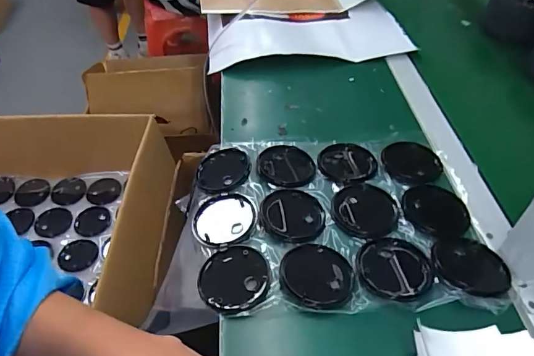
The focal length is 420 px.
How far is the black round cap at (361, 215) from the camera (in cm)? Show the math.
Endpoints: (330, 211), (399, 211)
Actual size ≈ 8.3 cm
Size in pixels = 399 − 330 = 69 px
Depth = focal length × actual size / size in pixels = 420 × 8.3 / 69 = 50.5 cm
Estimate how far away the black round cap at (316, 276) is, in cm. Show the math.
Endpoints: (279, 276), (354, 276)
Actual size ≈ 7.8 cm
Size in pixels = 354 − 279 = 75 px
Depth = focal length × actual size / size in pixels = 420 × 7.8 / 75 = 43.7 cm
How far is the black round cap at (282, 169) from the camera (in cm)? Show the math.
Endpoints: (256, 166), (315, 166)
Actual size ≈ 7.9 cm
Size in pixels = 315 − 256 = 59 px
Depth = focal length × actual size / size in pixels = 420 × 7.9 / 59 = 56.2 cm
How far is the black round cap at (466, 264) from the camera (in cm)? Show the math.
Endpoints: (431, 248), (511, 286)
Actual size ≈ 9.3 cm
Size in pixels = √((511 − 431)² + (286 − 248)²) = 89 px
Depth = focal length × actual size / size in pixels = 420 × 9.3 / 89 = 43.9 cm
